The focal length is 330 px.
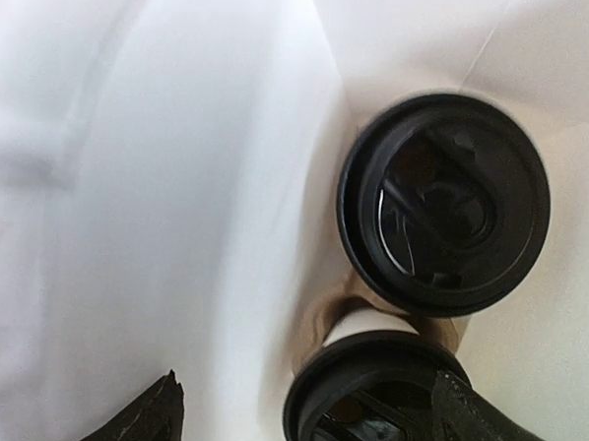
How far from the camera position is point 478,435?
0.059m

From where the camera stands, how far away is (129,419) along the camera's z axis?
0.214 ft

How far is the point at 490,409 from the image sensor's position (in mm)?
63

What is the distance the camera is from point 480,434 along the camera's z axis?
0.058m
